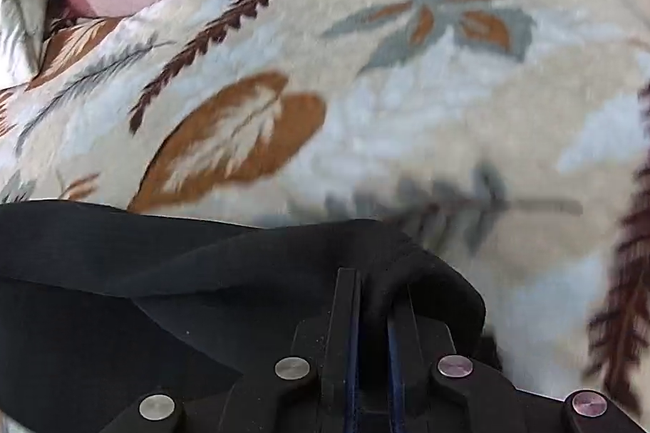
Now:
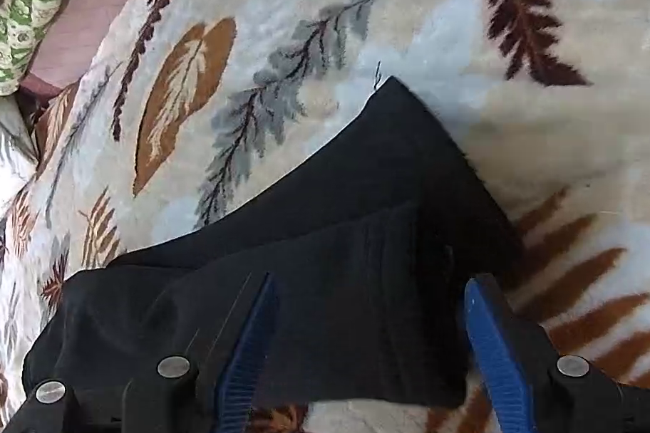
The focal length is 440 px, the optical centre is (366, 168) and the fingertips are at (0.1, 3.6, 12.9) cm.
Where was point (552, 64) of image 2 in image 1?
[625, 385]
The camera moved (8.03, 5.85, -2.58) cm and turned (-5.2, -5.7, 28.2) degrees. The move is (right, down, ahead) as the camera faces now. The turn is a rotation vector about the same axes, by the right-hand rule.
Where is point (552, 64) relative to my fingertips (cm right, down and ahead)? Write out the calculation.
In image 1: (625, 385)
Lens distortion: too large to triangulate
Depth: about 17.1 cm
Right of the camera: about 7.9 cm
Down from the camera: about -4.4 cm
From the fingertips = (right, down, depth) - fingertips = (7.9, -4.4, 17.1) - (0.1, 3.6, 12.9) = (7.8, -8.0, 4.2) cm
If I closed now, would that point be between the fingertips? no
